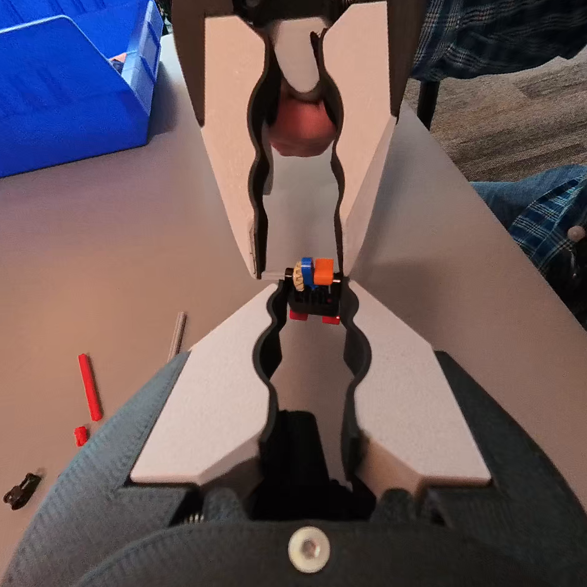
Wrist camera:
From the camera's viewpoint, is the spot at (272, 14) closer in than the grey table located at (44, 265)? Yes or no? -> Yes.
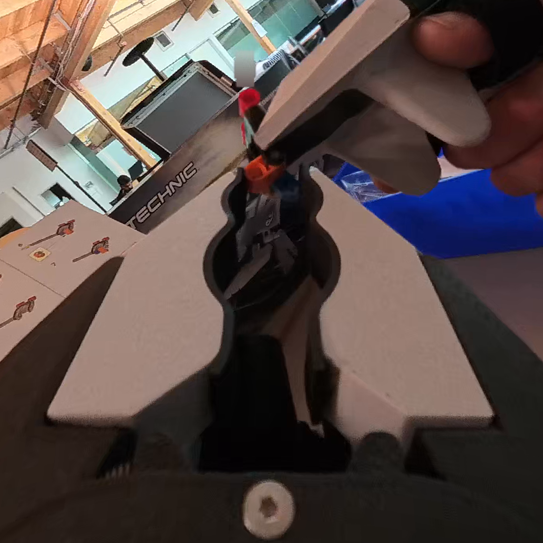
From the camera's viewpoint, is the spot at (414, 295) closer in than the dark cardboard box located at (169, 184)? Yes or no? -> Yes.
